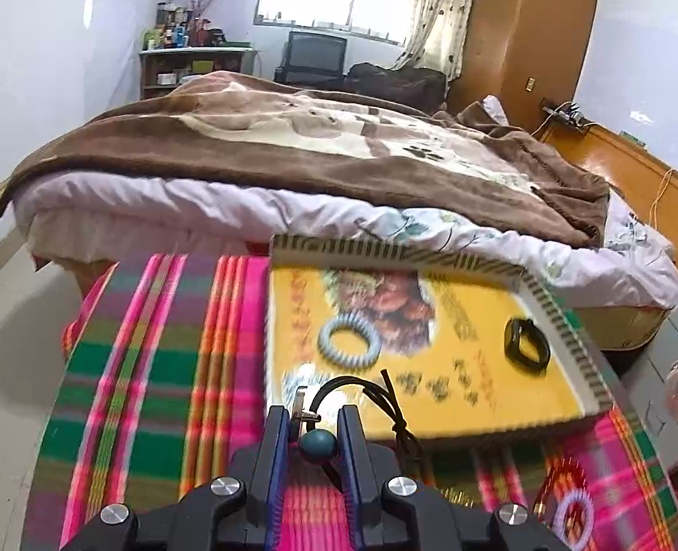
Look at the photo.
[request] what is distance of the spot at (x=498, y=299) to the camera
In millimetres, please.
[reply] Around 421 millimetres.
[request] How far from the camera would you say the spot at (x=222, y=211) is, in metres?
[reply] Around 0.603 metres.
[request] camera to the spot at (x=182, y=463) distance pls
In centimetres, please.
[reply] Around 19.6 centimetres.
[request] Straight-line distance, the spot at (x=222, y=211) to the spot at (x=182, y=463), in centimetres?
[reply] Around 47.9 centimetres.
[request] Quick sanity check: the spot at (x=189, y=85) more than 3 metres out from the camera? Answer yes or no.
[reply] No.
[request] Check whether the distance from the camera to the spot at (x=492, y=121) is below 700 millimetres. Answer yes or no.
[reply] No.
